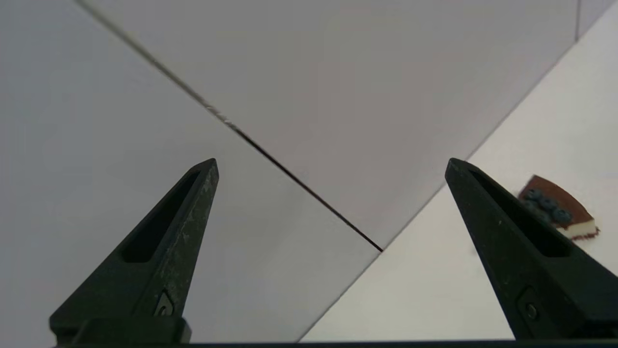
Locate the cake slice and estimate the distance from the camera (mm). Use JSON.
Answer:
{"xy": [559, 211], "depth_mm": 307}

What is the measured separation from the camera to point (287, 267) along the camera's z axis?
1.170 ft

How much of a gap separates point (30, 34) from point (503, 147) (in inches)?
19.30

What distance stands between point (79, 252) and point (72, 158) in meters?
0.075

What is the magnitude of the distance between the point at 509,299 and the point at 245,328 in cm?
35.0

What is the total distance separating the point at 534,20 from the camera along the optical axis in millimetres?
367

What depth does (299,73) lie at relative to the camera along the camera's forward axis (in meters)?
0.246

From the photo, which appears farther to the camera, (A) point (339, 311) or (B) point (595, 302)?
(A) point (339, 311)

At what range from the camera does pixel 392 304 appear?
0.404 metres

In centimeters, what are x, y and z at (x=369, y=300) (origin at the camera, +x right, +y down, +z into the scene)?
(8.3, 17.0, 42.4)

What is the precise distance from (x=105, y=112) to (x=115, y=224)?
0.280 feet

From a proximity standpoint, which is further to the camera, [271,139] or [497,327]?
[497,327]

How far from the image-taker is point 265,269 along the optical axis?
0.341m

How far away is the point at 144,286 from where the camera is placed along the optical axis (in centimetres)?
6.7

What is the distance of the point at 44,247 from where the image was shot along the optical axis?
21.0cm

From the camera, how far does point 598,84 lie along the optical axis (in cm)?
39.4

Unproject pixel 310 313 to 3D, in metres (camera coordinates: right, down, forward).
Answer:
(0.002, 0.191, 0.431)

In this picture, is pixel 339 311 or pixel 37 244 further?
pixel 339 311
